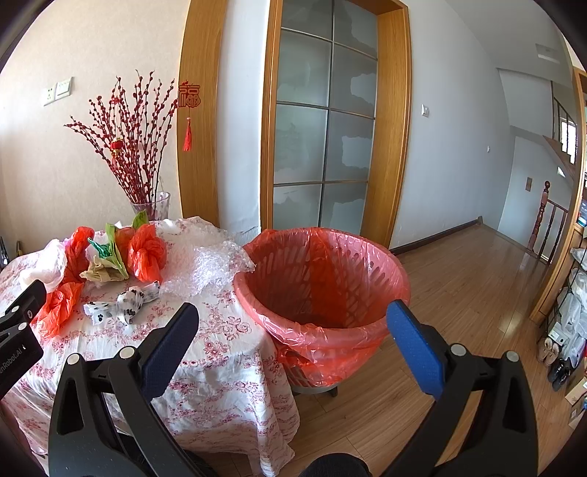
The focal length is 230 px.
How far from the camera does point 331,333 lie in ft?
0.77

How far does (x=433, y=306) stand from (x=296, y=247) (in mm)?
1298

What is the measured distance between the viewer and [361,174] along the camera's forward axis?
164.8 centimetres

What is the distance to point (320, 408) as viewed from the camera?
716 mm

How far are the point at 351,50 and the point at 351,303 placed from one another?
164.8 centimetres

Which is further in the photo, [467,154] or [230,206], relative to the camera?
[467,154]

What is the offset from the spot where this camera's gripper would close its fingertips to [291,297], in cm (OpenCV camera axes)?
(-0.3, 9.8, 37.5)

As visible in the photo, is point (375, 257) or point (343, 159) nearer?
point (375, 257)

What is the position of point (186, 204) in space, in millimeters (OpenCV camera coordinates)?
(-449, -146, 882)

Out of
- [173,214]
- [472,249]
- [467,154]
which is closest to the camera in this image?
[173,214]

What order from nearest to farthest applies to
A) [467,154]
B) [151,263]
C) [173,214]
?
1. [151,263]
2. [173,214]
3. [467,154]

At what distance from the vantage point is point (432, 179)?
5.476 feet

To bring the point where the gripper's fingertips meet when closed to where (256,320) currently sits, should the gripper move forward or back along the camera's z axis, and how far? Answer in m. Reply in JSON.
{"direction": "forward", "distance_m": 0.135}

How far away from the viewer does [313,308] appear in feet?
1.75

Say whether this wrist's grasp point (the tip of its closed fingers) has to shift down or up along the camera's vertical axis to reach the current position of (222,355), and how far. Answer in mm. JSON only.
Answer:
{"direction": "down", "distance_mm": 91}

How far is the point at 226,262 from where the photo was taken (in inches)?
11.92

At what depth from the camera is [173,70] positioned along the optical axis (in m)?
0.62

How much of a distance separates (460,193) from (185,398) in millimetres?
2891

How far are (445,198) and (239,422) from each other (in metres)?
2.43

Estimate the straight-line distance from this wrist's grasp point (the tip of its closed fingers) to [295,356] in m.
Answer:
0.18

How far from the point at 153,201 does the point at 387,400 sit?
3.860 ft

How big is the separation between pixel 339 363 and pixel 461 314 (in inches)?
58.04

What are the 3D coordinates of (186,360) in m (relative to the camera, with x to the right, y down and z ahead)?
(-0.115, 0.131, 0.199)

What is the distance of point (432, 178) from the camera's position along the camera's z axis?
1664 millimetres

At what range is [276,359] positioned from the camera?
267 millimetres

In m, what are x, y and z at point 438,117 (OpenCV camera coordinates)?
(1.218, -1.013, 1.405)

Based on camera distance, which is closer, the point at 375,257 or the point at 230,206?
the point at 375,257
